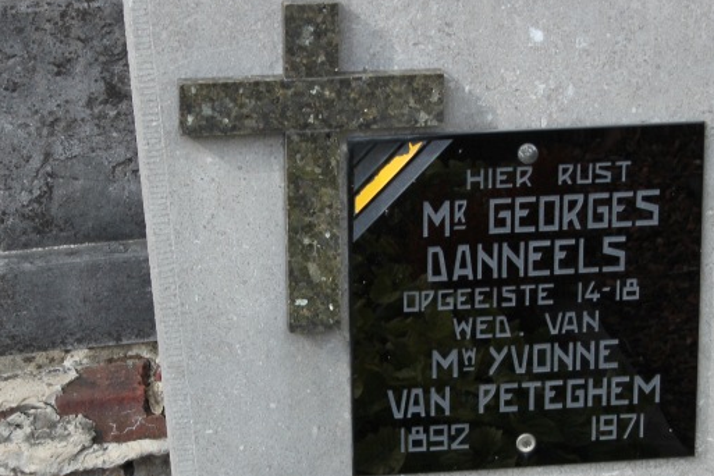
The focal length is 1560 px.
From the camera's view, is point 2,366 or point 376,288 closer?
point 376,288

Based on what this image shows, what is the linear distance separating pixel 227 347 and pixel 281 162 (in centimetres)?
36

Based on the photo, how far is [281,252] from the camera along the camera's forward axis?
276 centimetres

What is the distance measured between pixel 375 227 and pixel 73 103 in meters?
1.04

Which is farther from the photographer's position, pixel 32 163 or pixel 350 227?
pixel 32 163

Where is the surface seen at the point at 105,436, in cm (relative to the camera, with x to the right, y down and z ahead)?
(-58, 46, 361)

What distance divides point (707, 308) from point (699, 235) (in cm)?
15

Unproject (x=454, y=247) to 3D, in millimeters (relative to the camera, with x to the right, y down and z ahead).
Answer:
(173, 16, 2772)

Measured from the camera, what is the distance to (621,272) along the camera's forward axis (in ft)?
9.32

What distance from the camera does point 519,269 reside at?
2.81 meters

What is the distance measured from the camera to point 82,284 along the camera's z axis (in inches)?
140

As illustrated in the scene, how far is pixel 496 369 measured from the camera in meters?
2.90

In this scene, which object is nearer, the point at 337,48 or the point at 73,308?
the point at 337,48

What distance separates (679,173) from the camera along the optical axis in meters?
2.77

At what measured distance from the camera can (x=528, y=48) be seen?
8.78 ft

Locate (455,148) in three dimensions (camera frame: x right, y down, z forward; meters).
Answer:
(0.17, -0.16, 2.71)

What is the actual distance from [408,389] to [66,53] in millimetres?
1155

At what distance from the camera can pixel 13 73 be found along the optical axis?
11.3 feet

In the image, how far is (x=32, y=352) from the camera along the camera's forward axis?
3597 mm

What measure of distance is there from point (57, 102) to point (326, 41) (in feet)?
3.52

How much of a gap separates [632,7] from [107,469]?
1686mm
